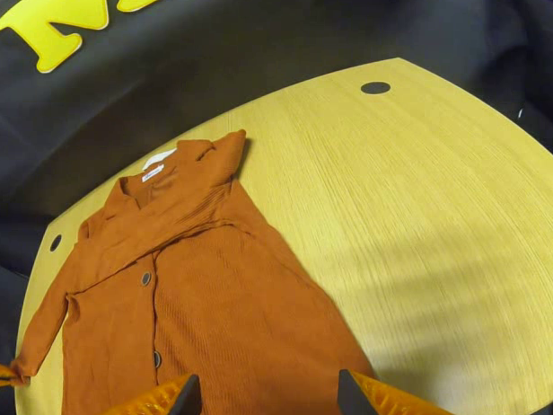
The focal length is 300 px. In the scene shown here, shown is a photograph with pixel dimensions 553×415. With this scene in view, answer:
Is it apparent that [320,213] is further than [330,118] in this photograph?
No

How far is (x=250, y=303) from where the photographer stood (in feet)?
0.91

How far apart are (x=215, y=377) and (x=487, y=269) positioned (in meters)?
0.29

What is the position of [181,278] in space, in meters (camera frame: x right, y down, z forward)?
(-0.120, 0.097, 0.337)

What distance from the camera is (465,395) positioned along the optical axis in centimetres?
14.5

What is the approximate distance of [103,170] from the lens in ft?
2.10

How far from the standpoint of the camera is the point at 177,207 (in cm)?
41.9

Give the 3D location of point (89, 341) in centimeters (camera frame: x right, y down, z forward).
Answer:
(-29.2, 21.9, 32.8)

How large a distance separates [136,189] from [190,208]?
227mm

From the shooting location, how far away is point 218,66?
494 millimetres

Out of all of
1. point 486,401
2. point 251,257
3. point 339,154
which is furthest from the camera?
point 339,154

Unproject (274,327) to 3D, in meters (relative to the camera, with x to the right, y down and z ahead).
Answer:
(-0.002, 0.128, 0.250)

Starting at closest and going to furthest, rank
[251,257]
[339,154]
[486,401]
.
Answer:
[486,401]
[251,257]
[339,154]

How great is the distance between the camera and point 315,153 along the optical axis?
1.326 feet

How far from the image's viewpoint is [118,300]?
35.8cm

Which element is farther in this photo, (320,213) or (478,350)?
(320,213)

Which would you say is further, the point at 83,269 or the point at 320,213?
the point at 83,269

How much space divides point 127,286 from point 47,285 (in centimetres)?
39.3

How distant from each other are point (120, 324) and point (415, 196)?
41.8cm

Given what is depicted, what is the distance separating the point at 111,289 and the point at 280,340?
30.1 cm

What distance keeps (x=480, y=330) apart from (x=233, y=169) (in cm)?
38.7

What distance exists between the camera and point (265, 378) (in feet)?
0.70

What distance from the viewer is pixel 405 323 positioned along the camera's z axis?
0.21 m
